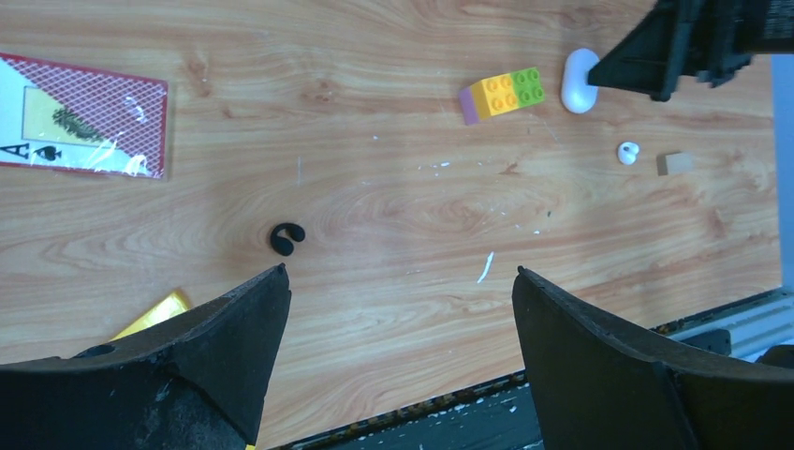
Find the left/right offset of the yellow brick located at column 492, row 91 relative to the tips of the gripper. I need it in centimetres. right by 7.5
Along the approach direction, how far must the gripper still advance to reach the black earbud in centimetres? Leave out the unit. 10.2
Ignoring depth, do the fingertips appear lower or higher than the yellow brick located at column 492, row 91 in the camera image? lower
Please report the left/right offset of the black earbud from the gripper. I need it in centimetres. left by 9.1
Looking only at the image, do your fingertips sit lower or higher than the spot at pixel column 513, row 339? higher
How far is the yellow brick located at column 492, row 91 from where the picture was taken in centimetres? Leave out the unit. 34.4
